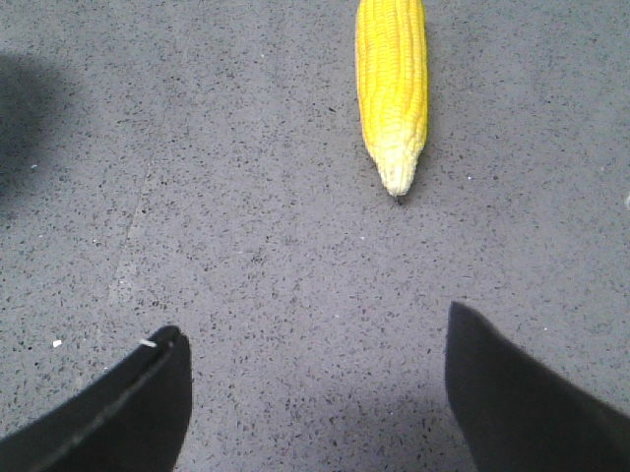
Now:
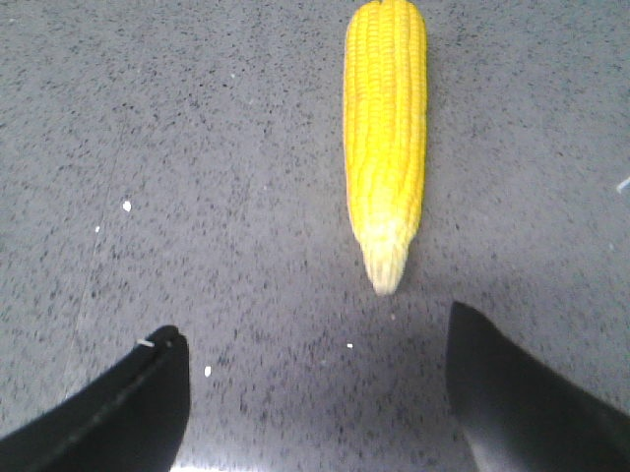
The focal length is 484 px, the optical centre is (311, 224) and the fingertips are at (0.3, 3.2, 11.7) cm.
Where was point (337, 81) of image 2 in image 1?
[350, 56]
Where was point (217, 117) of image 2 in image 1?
[249, 84]
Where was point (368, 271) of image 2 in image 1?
[382, 177]
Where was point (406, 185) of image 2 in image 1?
[412, 105]
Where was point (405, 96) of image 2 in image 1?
[407, 43]
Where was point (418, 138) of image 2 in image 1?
[421, 75]
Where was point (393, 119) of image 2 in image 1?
[398, 58]
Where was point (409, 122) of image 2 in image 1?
[411, 61]
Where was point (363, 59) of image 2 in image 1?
[371, 22]
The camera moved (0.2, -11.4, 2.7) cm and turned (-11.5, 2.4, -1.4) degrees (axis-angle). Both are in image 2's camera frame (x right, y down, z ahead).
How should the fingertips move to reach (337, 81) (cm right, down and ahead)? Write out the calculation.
In image 1: (350, 56)
Lens distortion: small
Without the rotation = (350, 56) rotated by (11.5, -2.4, 1.4) degrees = (338, -61)
Parallax in y = -61 - 81 = -142 px
Pixels from centre = -61 - 224 = -285 px
Depth = (focal length * move down - pixels from centre * move ahead) / parallax = (484 * (-11.4) - (-285) * 2.7) / (-142) = (-5517.6 - (-769.5)) / (-142) = -4748.1 / (-142) = 33.4 cm
Right of the camera = (x - centre x) * depth / focal length = (337 - 311) * 33.4 / 484 = 1.8 cm
Down from the camera = (y - centre y) * depth / focal length = (81 - 224) * 33.4 / 484 = -9.9 cm
From the fingertips = (right, down, depth) - fingertips = (1.8, -9.9, 33.4) - (0.3, 3.2, 11.7) = (1.5, -13.1, 21.7) cm
Between the fingers? no
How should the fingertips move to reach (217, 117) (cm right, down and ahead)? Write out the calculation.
In image 1: (249, 84)
Lens distortion: small
Without the rotation = (249, 84) rotated by (11.5, -2.4, 1.4) degrees = (227, -33)
Parallax in y = -33 - 117 = -150 px
Pixels from centre = -33 - 224 = -257 px
Depth = (focal length * move down - pixels from centre * move ahead) / parallax = (484 * (-11.4) - (-257) * 2.7) / (-150) = (-5517.6 - (-693.9)) / (-150) = -4823.7 / (-150) = 32.2 cm
Right of the camera = (x - centre x) * depth / focal length = (217 - 311) * 32.2 / 484 = -6.3 cm
Down from the camera = (y - centre y) * depth / focal length = (117 - 224) * 32.2 / 484 = -7.1 cm
From the fingertips = (right, down, depth) - fingertips = (-6.3, -7.1, 32.2) - (0.3, 3.2, 11.7) = (-6.6, -10.3, 20.5) cm
Between the fingers? no
